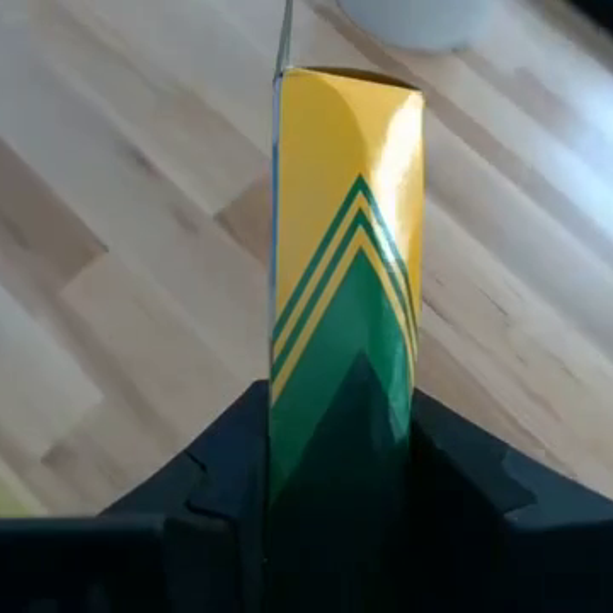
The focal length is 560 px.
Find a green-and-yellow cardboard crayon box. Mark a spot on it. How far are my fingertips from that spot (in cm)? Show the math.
Where the fingertips would meet: at (338, 403), depth ≈ 10.9 cm
Green-and-yellow cardboard crayon box: at (349, 111), depth ≈ 7.7 cm
Ahead = object depth - fingertip depth = 7.7 - 10.9 = -3.2 cm
Right of the fingertips ≈ -0.1 cm
Down from the fingertips ≈ -4.6 cm
Total distance = √(ahead² + right² + down²) = √((-3.2)² + (-0.1)² + (-4.6)²) = 5.6 cm
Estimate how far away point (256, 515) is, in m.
0.071
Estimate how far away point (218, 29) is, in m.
0.303
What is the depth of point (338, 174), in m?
0.076
